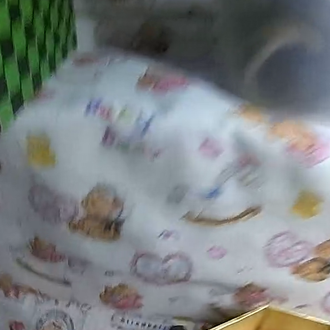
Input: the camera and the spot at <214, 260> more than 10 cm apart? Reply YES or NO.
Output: YES.
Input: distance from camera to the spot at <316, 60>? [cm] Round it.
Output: Depth: 14 cm.
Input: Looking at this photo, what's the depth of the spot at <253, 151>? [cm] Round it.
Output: 15 cm.
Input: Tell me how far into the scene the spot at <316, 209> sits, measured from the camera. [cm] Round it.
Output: I'd estimate 16 cm.
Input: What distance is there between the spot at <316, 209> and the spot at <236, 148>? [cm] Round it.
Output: approx 5 cm
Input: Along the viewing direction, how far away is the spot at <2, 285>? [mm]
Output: Estimated at 220 mm.
